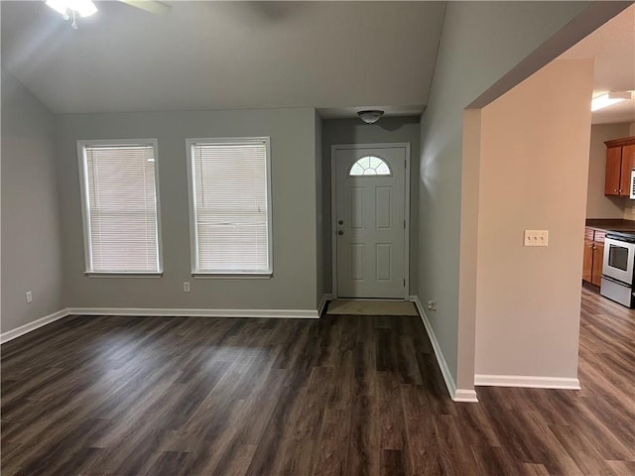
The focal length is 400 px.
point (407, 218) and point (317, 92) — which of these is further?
point (407, 218)

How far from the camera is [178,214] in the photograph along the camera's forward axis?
15.4 ft

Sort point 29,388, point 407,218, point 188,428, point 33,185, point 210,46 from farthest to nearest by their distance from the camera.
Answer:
point 407,218, point 33,185, point 210,46, point 29,388, point 188,428

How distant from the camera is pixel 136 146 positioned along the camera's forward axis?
15.3 feet

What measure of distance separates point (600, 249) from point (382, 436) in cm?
485

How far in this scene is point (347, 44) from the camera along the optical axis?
142 inches

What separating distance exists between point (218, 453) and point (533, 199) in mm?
2593

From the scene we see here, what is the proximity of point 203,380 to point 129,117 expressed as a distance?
127 inches

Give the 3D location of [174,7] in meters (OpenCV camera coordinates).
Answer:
(-1.20, -1.93, 3.33)

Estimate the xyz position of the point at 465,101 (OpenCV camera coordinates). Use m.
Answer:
(0.94, -0.87, 2.52)

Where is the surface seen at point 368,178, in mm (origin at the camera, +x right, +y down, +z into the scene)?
(683, -802, 5305)

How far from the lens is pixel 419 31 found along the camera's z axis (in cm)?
342

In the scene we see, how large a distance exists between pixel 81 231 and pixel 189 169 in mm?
1533

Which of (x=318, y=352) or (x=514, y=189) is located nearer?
(x=514, y=189)

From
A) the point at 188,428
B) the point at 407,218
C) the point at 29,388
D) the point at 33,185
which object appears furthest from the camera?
the point at 407,218

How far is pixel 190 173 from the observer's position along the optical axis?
182 inches

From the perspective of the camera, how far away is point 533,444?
7.39 feet

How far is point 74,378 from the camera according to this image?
10.3ft

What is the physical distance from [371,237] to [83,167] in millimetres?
3666

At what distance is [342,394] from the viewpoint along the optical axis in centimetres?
284

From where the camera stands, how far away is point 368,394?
2838 mm

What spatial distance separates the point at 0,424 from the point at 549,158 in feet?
13.1

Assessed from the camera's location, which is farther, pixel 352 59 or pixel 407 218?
pixel 407 218
